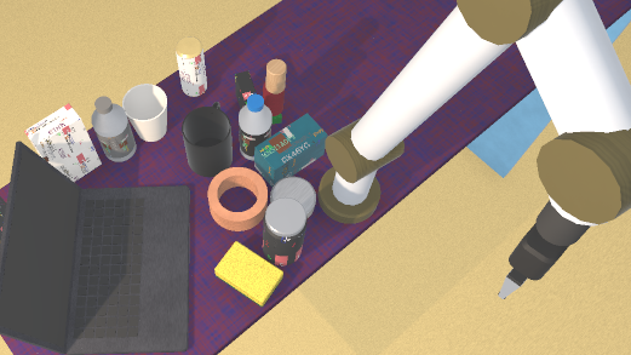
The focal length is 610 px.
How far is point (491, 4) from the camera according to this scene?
1.833 ft

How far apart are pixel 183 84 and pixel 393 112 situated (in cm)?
56.3

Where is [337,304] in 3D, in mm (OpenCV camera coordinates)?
(68, 410, 1994)

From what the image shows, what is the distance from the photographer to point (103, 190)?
113.6cm

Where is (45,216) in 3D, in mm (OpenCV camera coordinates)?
(-460, 66, 999)

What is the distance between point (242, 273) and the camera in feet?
3.497

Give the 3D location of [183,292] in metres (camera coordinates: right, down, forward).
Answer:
(-0.232, 0.204, 1.061)

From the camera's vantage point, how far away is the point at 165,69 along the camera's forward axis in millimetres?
2358

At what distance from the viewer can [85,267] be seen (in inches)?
41.83

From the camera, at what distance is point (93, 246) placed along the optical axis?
108.2 cm

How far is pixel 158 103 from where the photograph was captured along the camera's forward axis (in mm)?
1192

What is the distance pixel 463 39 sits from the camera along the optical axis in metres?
0.635

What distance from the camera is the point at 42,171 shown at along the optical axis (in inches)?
39.94
